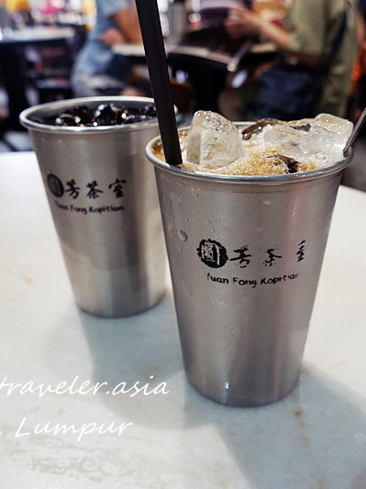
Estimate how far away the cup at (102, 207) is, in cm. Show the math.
Edges: (82, 98), (128, 316)
True size ≈ 14.0 cm
Size in the image = √((128 - 82)² + (316 - 98)²) = 223 px
Focal length ≈ 470 px
Distance = focal length × true size / size in the image = 470 × 14.0 / 223 = 29.5 cm
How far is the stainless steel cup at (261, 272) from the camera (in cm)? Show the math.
Edges: (247, 176), (247, 406)
True size ≈ 11.2 cm
Size in the image = 406 - 176 = 230 px
Distance = focal length × true size / size in the image = 470 × 11.2 / 230 = 22.9 cm
